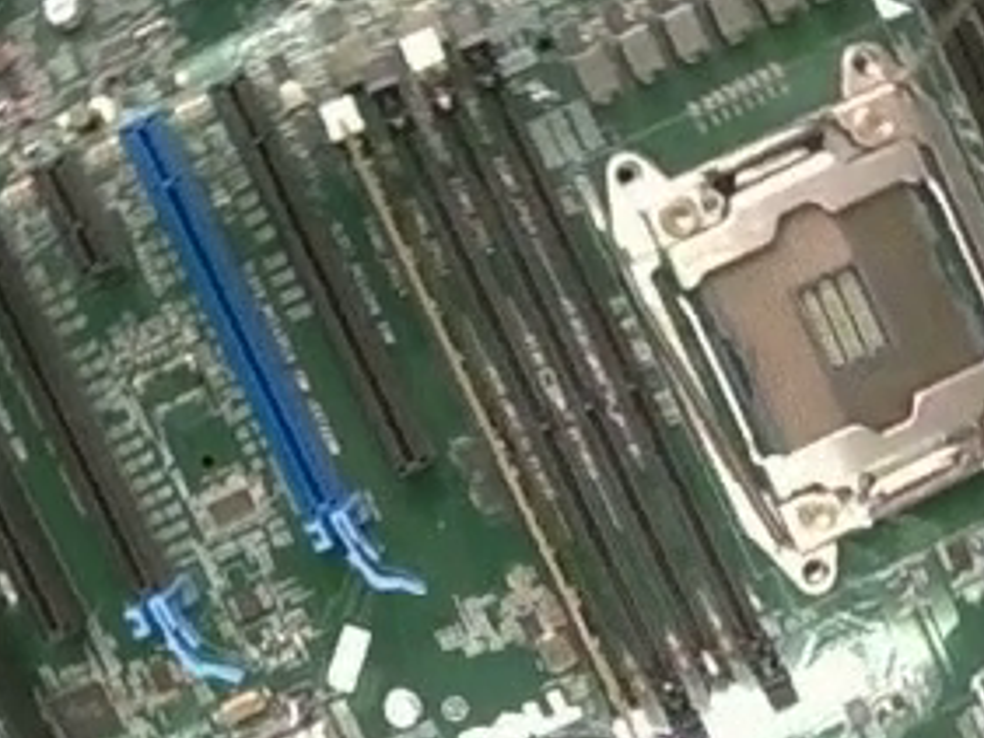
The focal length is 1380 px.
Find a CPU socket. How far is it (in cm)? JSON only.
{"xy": [831, 295], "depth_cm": 29.5}
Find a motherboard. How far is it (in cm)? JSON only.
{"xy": [604, 243], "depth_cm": 29.4}
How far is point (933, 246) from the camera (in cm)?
29.5
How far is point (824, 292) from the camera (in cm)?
29.4
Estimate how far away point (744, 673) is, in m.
0.296
